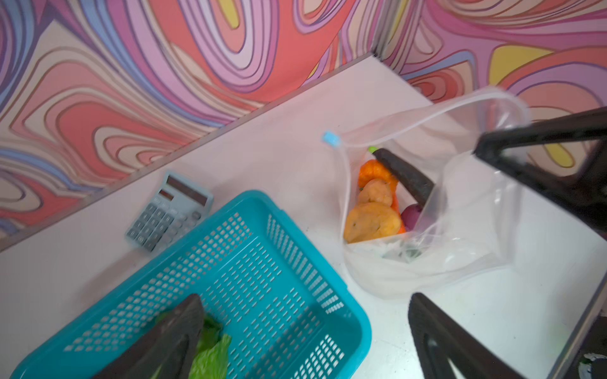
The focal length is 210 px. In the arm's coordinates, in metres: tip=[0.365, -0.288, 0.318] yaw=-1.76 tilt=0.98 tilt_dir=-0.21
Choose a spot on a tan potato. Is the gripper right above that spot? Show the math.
Tan potato: at (374, 221)
Where the gripper would land: (296, 313)
Offset right in the picture ≈ 0.116 m
Offset up in the picture ≈ 0.113 m
Picture right, in the arm's axes = (cos(yaw), sin(yaw)) = (cos(-1.76), sin(-1.76)) = (-0.188, -0.982)
Picture up, in the arm's axes = (-sin(yaw), cos(yaw)) = (0.982, -0.188)
Move = offset right × picture right + offset up × picture up = 0.116 × (-0.188, -0.982) + 0.113 × (0.982, -0.188) = (0.089, -0.135) m
New position = tip + move = (0.365, -0.288) + (0.089, -0.135) = (0.454, -0.423) m
Length of the move = √(0.089² + (-0.135)²) = 0.162 m
Lined up (within 0.02 m)? 0.162 ≥ 0.02, so no
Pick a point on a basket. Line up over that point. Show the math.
Basket: at (266, 285)
Where the gripper would land: (296, 313)
Offset right in the picture ≈ -0.053 m
Offset up in the picture ≈ 0.043 m
Picture right, in the arm's axes = (cos(yaw), sin(yaw)) = (cos(-1.76), sin(-1.76)) = (-0.188, -0.982)
Picture up, in the arm's axes = (-sin(yaw), cos(yaw)) = (0.982, -0.188)
Move = offset right × picture right + offset up × picture up = -0.053 × (-0.188, -0.982) + 0.043 × (0.982, -0.188) = (0.052, 0.044) m
New position = tip + move = (0.365, -0.288) + (0.052, 0.044) = (0.417, -0.244) m
Length of the move = √(0.052² + 0.044²) = 0.068 m
Lined up to begin with (within 0.02 m)? 0.068 ≥ 0.02, so no
